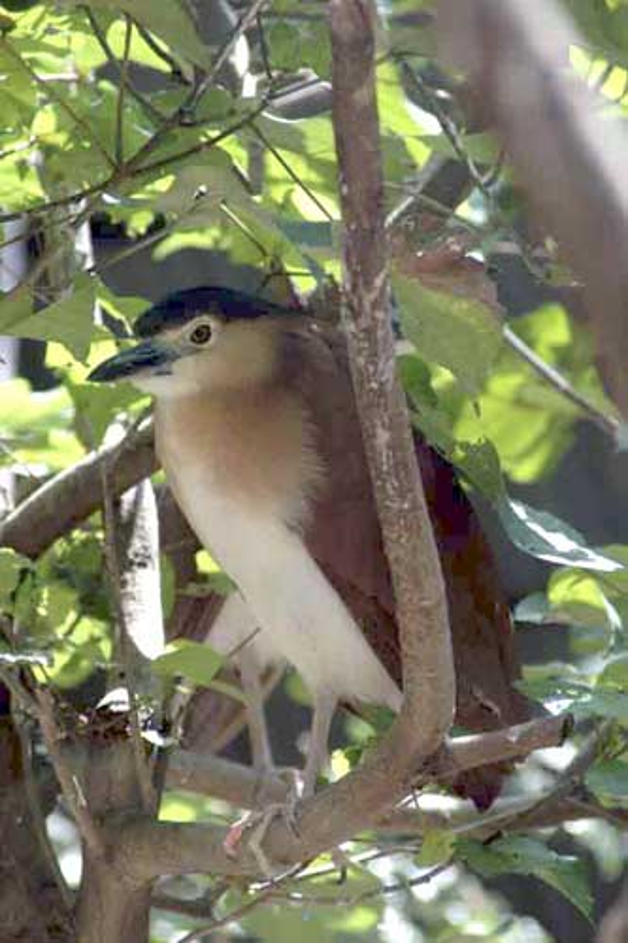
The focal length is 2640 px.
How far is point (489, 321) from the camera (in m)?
1.57
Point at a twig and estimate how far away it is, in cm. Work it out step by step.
Pixel: (125, 638)
Endpoints: (102, 461), (148, 808)
Size in pixels = √((148 - 102)² + (808 - 461)²) = 350 px
True size ≈ 24.9 cm
Depth = focal length · true size / size in pixels = 2640 · 24.9 / 350 = 187.8 cm
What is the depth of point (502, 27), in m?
0.95
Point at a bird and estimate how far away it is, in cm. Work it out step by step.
Pixel: (308, 515)
Endpoints: (168, 297), (489, 802)
Size in pixels = √((489 - 168)² + (802 - 297)²) = 598 px
True size ≈ 47.9 cm
Depth = focal length · true size / size in pixels = 2640 · 47.9 / 598 = 211.5 cm
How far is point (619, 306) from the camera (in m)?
0.94
